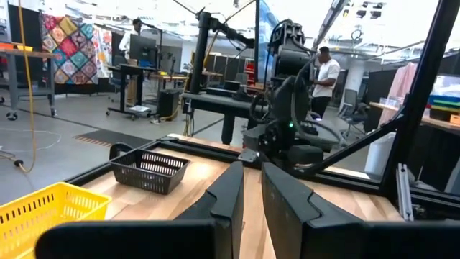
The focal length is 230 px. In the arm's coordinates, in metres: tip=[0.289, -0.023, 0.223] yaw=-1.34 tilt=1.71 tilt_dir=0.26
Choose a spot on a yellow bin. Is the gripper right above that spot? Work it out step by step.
Yellow bin: pixel (62, 203)
Where the gripper would land: below the picture
Offset right in the picture: about -0.269 m
Offset up in the picture: about 0.254 m
Picture right, in the arm's axes = (cos(yaw), sin(yaw)) = (cos(-1.34), sin(-1.34)) = (0.229, -0.973)
Picture up, in the arm's axes = (-sin(yaw), cos(yaw)) = (0.973, 0.229)
Move = offset right * picture right + offset up * picture up = -0.269 * (0.229, -0.973) + 0.254 * (0.973, 0.229) = (0.186, 0.320) m
Goal = tip + move = (0.289, -0.023) + (0.186, 0.320) = (0.475, 0.297) m
Length of the move = sqrt(0.186^2 + 0.320^2) = 0.370 m
Lined up (within 0.02 m)? 0.370 >= 0.02, so no
